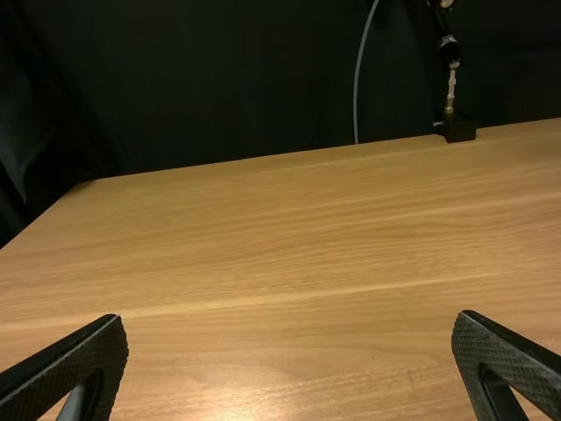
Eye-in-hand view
What is the depth value of the spot at pixel (273, 325), in centimetres?
The depth is 28.5 cm.

Depth-wise, which is further back, the spot at pixel (529, 265) or the spot at pixel (476, 169)?
The spot at pixel (476, 169), by depth.

What's the camera depth reading for the spot at pixel (387, 91), in centimetres?
Approximately 64.1 cm.

